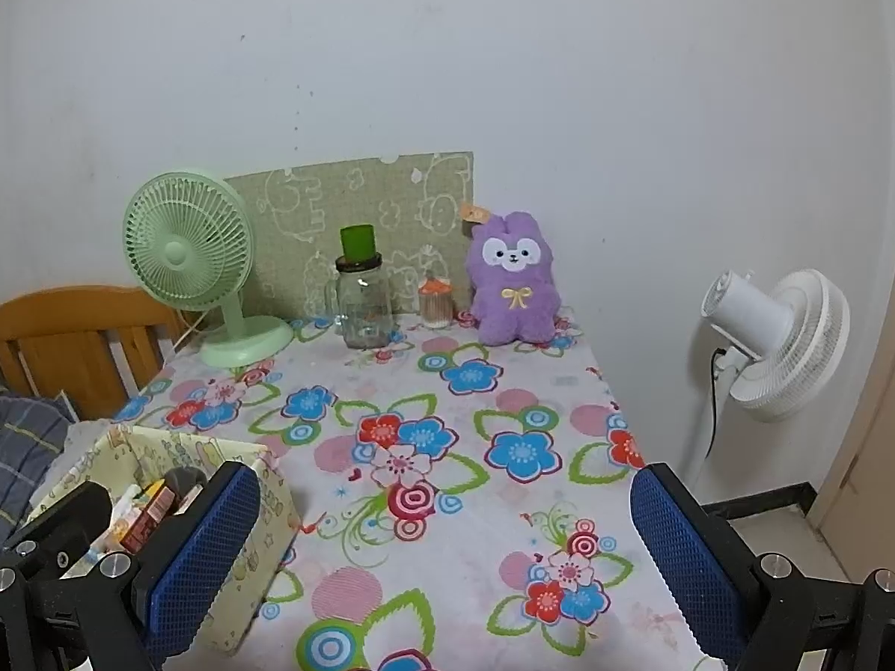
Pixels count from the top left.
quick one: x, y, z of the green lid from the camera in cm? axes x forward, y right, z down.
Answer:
[66.2, -12.6, -13.8]
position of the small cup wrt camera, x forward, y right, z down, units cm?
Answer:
[74.4, -1.4, -5.9]
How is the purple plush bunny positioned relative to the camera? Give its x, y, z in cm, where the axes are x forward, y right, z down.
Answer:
[68.5, 10.8, -8.3]
